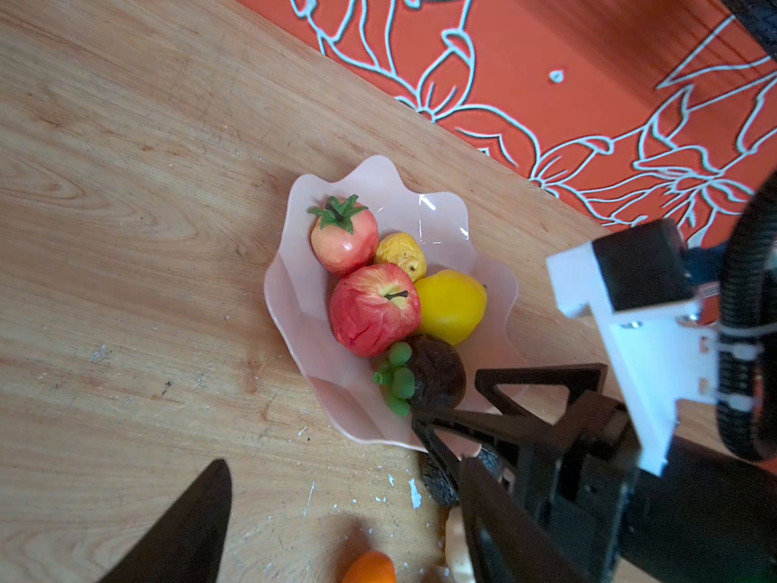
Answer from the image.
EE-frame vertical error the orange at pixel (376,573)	6.4 inches down
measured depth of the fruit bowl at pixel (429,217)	13.9 inches
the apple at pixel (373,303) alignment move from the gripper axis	1.0 inches right, 1.4 inches down
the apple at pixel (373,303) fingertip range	6.4 inches
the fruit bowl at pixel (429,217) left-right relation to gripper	right
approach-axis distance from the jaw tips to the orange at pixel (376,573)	2.0 inches
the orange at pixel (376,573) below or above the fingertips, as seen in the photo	below
